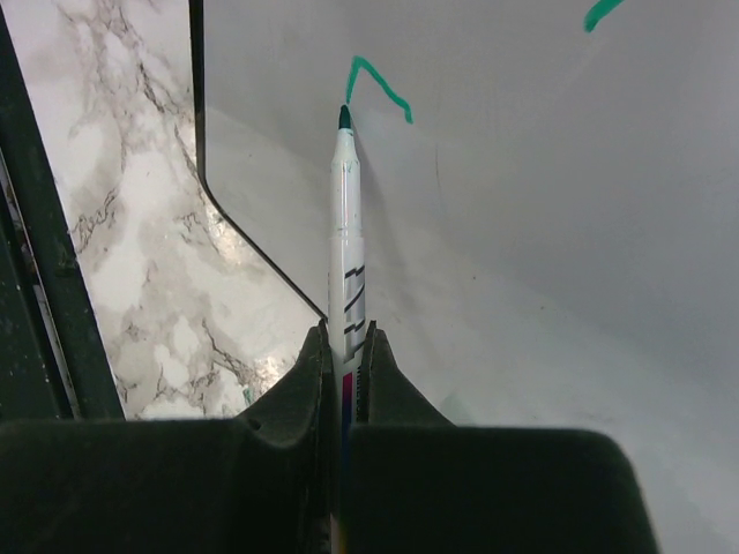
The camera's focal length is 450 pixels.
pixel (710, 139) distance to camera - 8.4 centimeters.
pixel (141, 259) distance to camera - 26.1 centimeters.
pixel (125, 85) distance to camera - 25.7 centimeters.
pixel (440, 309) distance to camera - 17.5 centimeters.
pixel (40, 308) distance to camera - 26.6 centimeters.
